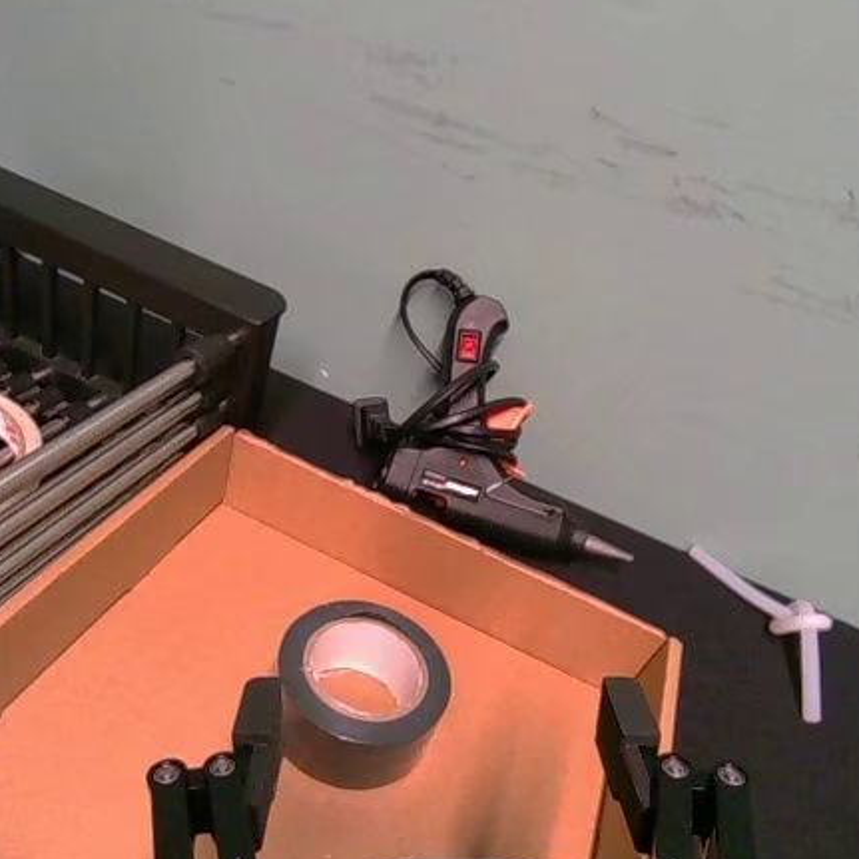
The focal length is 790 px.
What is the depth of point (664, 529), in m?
0.407
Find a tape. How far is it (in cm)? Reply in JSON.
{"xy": [363, 674], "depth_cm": 29.3}
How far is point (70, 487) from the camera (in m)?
0.245
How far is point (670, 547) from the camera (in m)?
0.409
